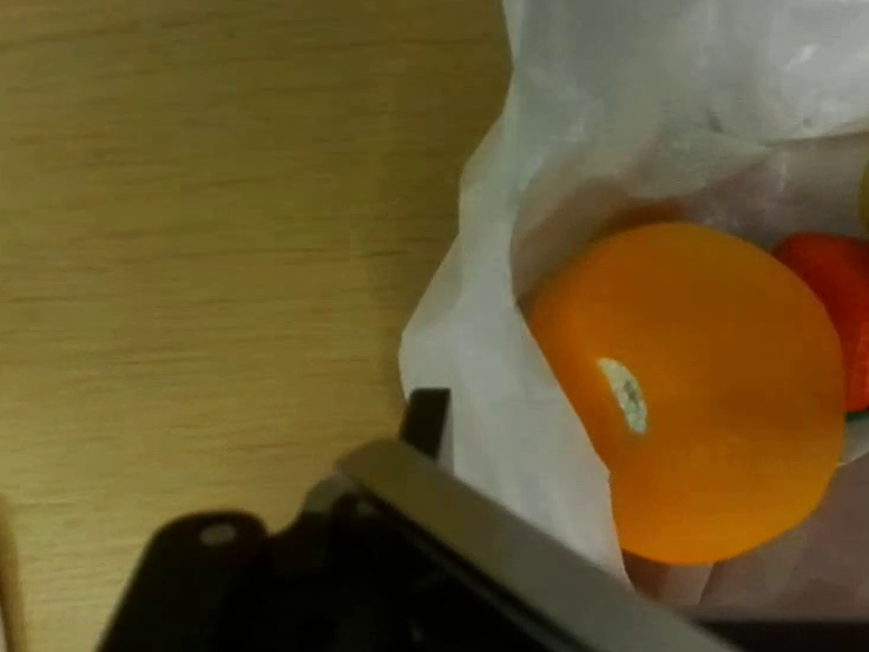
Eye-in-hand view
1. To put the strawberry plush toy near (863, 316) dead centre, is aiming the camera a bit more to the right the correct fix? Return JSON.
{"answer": "yes"}
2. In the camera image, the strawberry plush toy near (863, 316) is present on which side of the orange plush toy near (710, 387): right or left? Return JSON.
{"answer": "right"}
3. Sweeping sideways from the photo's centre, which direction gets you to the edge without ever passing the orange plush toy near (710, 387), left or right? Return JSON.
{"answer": "left"}
